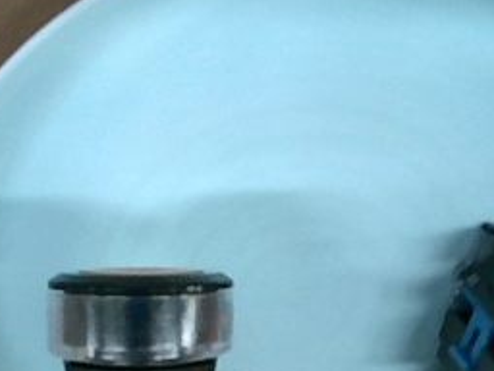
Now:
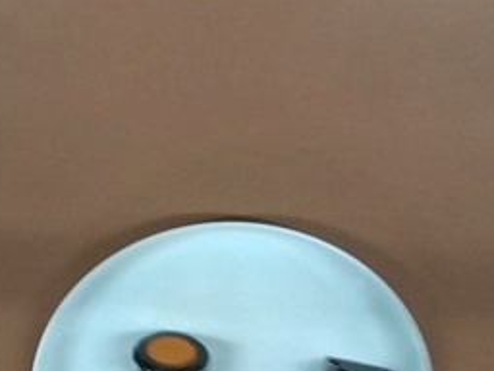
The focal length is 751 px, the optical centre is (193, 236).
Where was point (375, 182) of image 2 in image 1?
out of view
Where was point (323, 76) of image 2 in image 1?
out of view
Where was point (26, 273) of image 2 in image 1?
out of view
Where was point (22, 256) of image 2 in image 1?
out of view
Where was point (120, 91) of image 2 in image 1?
out of view
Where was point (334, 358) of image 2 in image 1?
out of view
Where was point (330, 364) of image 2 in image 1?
out of view
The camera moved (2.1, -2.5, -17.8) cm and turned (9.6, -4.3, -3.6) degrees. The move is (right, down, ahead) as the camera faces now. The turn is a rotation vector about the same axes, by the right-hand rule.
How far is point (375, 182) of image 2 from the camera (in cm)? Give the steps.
In image 1: out of view, so can't triangulate
Depth ≈ 32.7 cm
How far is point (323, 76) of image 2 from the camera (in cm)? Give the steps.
In image 1: out of view, so can't triangulate
Depth ≈ 31.1 cm
